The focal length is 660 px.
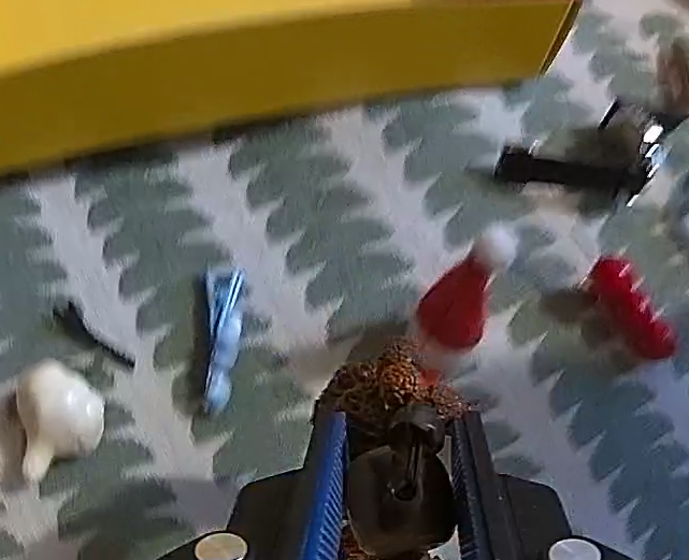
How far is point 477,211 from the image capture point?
0.282 metres

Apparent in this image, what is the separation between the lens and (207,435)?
241mm

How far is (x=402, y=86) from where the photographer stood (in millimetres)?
277

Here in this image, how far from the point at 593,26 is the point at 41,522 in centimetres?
36.4

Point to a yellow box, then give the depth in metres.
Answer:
[171, 98], 0.245 metres

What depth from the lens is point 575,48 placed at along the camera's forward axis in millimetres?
327

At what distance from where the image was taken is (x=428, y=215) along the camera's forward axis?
279 mm

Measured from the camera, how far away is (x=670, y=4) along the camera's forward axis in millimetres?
372

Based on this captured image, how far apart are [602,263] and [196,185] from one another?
173 mm

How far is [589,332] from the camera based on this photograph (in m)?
0.274

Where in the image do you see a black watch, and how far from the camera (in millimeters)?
(589, 164), 272 millimeters

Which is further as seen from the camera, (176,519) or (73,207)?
(73,207)

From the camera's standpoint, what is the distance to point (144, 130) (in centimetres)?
25.6

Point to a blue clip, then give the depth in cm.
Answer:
[220,333], 24.7 cm

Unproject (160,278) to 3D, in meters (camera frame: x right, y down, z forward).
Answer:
(-0.074, 0.000, 0.260)

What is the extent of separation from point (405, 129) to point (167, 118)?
0.337 feet

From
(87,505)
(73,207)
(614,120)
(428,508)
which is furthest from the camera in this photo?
(614,120)

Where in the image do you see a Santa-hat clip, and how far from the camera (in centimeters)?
(460, 302), 22.8 centimeters

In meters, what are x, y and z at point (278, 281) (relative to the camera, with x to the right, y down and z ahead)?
(-0.026, 0.000, 0.265)

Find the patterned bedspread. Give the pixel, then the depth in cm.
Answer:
[598,476], 25.3 cm

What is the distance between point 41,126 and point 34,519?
0.148 metres

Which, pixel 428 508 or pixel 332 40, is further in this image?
pixel 332 40
